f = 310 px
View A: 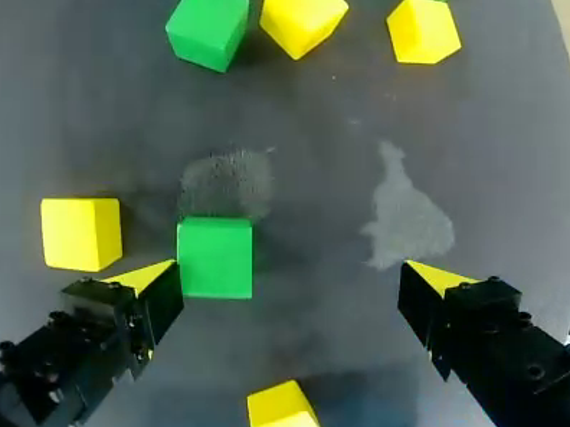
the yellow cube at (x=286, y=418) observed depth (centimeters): 12.4
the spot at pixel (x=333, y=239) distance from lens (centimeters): 14.8
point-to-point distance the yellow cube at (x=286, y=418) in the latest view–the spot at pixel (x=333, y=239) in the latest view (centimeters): 9.5
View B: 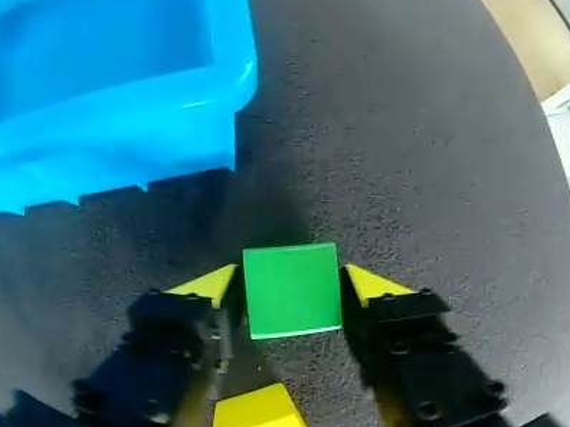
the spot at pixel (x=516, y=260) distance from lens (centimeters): 12.8
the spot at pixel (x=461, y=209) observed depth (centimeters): 13.0
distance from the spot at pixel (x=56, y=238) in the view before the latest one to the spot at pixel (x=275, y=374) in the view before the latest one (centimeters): 12.5
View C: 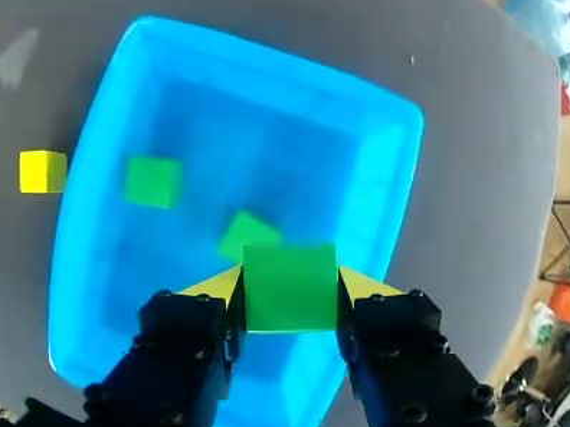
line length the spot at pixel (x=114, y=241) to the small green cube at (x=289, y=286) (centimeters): 15.1
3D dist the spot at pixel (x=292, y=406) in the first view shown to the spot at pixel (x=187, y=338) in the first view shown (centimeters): 6.3
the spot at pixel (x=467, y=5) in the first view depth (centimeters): 15.1
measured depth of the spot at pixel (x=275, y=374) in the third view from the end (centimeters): 14.9
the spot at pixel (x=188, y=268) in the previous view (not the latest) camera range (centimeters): 11.5
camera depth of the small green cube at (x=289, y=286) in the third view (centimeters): 10.3
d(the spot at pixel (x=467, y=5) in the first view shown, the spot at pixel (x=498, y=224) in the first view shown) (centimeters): 15.9
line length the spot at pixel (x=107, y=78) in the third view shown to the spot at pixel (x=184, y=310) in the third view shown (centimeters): 12.2
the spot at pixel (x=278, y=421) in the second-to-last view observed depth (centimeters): 8.2
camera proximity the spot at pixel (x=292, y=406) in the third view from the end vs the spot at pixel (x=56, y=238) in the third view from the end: spot at pixel (x=56, y=238) in the third view from the end
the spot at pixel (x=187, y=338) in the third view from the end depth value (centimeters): 14.2
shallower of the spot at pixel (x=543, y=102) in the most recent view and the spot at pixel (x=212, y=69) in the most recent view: spot at pixel (x=212, y=69) in the most recent view
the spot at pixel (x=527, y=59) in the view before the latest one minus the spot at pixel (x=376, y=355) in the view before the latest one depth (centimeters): 99.6
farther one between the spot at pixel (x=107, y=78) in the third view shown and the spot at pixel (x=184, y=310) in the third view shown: spot at pixel (x=107, y=78) in the third view shown
